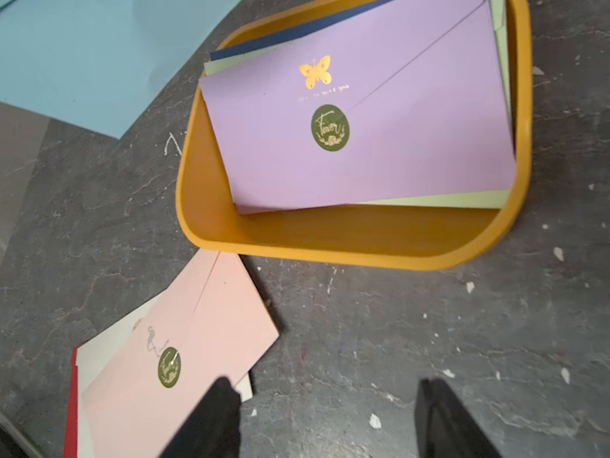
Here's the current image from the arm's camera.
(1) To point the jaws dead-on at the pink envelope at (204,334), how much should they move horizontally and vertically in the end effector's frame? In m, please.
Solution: Go 0.110 meters to the left and 0.173 meters down.
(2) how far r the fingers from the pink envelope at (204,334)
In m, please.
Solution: I estimate 0.269 meters.
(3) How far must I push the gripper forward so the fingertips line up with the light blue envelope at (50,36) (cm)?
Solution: Approximately 10.3 centimeters.
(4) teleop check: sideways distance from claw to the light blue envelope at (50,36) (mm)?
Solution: It's 118 millimeters to the left.
